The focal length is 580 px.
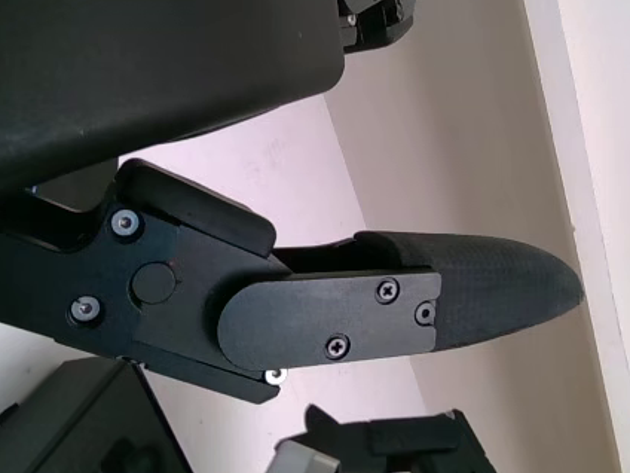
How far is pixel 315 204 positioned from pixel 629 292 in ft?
1.31

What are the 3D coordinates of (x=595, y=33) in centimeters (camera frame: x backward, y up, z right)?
(-58.6, 20.5, 28.2)

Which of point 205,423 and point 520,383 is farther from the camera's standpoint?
point 520,383

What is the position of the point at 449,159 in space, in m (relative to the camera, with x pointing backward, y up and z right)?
(-0.648, 0.085, 0.148)

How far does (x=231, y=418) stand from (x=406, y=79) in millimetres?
404

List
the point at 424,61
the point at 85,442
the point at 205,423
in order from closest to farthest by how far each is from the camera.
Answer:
the point at 85,442, the point at 205,423, the point at 424,61

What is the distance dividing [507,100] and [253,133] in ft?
0.94

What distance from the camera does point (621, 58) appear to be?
592 mm

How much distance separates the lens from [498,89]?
60.4cm

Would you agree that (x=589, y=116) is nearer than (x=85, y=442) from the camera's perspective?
No

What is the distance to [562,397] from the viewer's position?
74.6 cm

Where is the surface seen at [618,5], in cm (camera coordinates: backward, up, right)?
(-57.1, 22.8, 29.9)

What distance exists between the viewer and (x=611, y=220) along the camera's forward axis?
26.28 inches

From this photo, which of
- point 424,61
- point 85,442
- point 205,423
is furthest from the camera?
point 424,61

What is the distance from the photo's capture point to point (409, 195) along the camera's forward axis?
67.5 centimetres

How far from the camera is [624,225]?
2.190 ft

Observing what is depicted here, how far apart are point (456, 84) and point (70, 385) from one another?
50.2cm

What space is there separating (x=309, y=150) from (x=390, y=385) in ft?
0.92

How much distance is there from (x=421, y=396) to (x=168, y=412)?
0.53 meters

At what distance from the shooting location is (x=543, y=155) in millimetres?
627

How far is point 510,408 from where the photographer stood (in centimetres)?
77.0

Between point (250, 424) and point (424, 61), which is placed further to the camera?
point (424, 61)

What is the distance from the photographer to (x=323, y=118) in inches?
25.11
